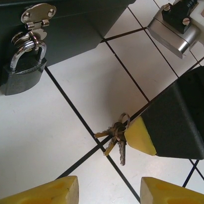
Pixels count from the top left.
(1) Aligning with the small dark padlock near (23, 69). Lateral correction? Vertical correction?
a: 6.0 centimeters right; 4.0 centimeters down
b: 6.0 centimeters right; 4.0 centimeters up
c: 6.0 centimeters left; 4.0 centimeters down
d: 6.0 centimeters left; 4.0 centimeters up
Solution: d: 6.0 centimeters left; 4.0 centimeters up
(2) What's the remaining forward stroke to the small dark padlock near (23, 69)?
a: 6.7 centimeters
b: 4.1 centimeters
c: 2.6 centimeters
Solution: a: 6.7 centimeters
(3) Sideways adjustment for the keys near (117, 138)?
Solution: 0.9 centimeters right
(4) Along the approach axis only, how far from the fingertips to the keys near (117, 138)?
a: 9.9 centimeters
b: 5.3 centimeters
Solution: a: 9.9 centimeters
